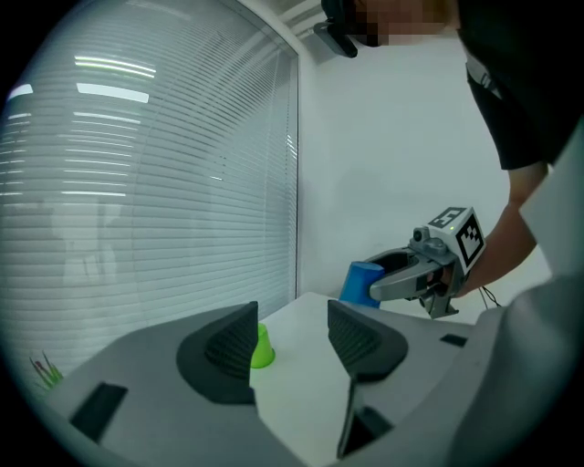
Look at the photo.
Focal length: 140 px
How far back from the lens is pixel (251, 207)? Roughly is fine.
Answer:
16 inches
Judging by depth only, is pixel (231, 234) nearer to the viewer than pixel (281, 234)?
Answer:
yes
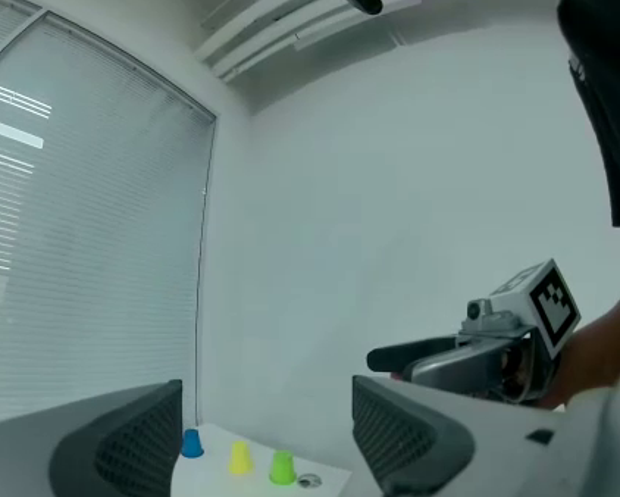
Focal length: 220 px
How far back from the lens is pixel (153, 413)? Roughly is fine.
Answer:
2 inches
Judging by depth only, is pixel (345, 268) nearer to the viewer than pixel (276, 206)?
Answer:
yes
